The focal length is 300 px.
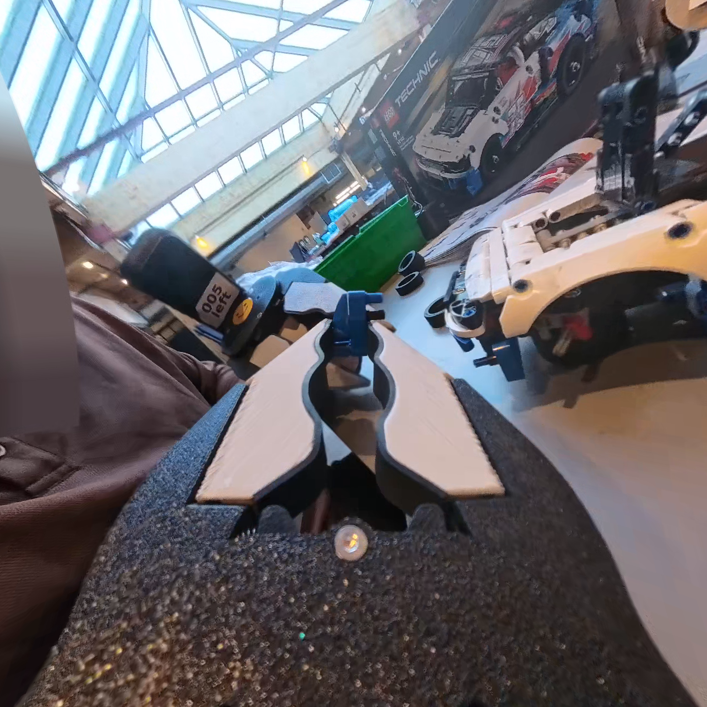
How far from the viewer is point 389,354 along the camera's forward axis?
110 mm

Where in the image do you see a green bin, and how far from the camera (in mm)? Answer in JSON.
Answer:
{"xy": [375, 245], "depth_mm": 565}

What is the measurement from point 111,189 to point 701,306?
6.053 meters

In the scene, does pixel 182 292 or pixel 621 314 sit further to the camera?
pixel 182 292

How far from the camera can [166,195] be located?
4.668 metres

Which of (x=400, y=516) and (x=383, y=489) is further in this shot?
(x=400, y=516)

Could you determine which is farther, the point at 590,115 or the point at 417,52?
the point at 417,52

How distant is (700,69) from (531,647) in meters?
0.714

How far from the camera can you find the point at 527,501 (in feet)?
0.205

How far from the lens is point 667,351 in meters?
0.137

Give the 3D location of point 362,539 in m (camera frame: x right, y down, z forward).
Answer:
(0.002, 0.033, 0.053)

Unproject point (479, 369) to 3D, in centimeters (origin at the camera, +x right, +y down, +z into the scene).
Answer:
(9.0, 1.1, 21.1)

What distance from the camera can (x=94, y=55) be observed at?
13.567 feet

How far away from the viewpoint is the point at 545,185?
35.0 cm

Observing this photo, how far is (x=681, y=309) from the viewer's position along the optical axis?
148 mm

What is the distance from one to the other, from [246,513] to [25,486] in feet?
0.661

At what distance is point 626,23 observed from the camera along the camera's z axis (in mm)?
304

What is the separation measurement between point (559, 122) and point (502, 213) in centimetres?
17.7
